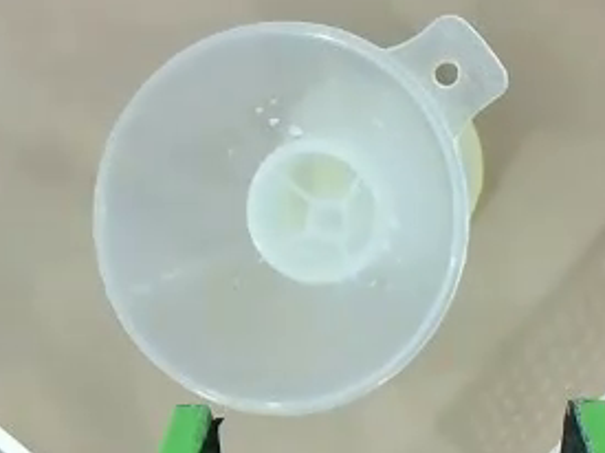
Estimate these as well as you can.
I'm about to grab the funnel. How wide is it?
Approximately 97 mm

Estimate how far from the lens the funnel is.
Approximately 251 mm

